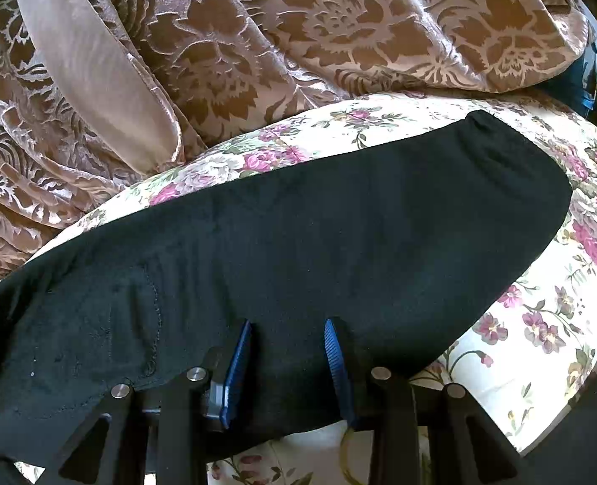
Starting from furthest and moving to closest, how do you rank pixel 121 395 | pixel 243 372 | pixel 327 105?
pixel 327 105 > pixel 243 372 > pixel 121 395

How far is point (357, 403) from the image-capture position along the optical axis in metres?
0.06

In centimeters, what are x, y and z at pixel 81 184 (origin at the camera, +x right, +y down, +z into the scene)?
(-30.4, -8.8, 26.1)

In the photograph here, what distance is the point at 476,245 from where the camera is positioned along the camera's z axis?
0.391 feet

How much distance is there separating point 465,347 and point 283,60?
390 millimetres

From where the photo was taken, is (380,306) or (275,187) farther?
(275,187)

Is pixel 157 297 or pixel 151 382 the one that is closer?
pixel 151 382

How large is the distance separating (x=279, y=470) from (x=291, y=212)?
0.14 metres

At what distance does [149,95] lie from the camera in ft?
0.68

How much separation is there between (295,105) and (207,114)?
4.90 inches

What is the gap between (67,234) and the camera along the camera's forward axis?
0.25 meters

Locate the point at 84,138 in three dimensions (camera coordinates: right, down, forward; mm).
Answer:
(-317, -162, 263)

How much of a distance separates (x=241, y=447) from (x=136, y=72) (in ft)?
1.04

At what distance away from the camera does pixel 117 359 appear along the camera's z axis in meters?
0.11

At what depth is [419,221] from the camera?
0.14 metres

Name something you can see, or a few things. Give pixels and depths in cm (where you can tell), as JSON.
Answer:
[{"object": "floral bedspread", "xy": [545, 320]}, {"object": "plain beige band", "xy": [96, 77]}, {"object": "black pants", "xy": [314, 232], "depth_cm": 14.3}]

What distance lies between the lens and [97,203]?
0.28 m

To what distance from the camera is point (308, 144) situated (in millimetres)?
244
